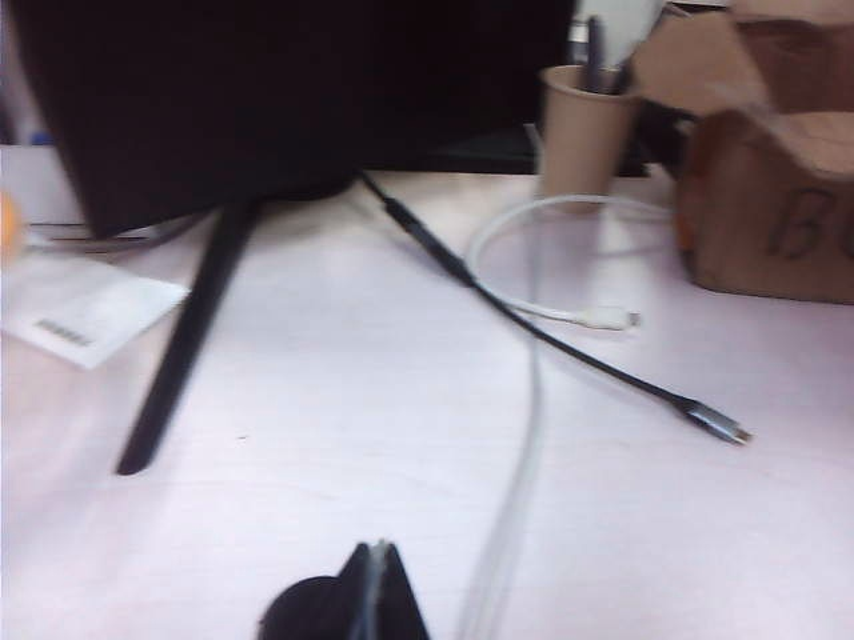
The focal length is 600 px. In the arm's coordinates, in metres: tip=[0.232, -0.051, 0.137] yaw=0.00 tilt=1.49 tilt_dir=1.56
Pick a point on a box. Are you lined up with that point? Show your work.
Box: pixel (774, 227)
Where the gripper would land, going straight down: below the picture
Gap right in the picture ≈ 0.208 m
Gap up in the picture ≈ 0.271 m
Picture right, in the arm's axes = (cos(yaw), sin(yaw)) = (cos(0.00), sin(0.00)) = (1.000, 0.000)
Picture up, in the arm's axes = (-sin(yaw), cos(yaw)) = (0.000, 1.000)
Move = gap right * picture right + gap up * picture up = 0.208 * (1.000, 0.000) + 0.271 * (0.000, 1.000) = (0.208, 0.271) m
New position = tip + move = (0.232, -0.051) + (0.208, 0.271) = (0.440, 0.220) m
Length of the move = sqrt(0.208^2 + 0.271^2) = 0.342 m
Lined up (within 0.02 m)? 0.342 >= 0.02, so no
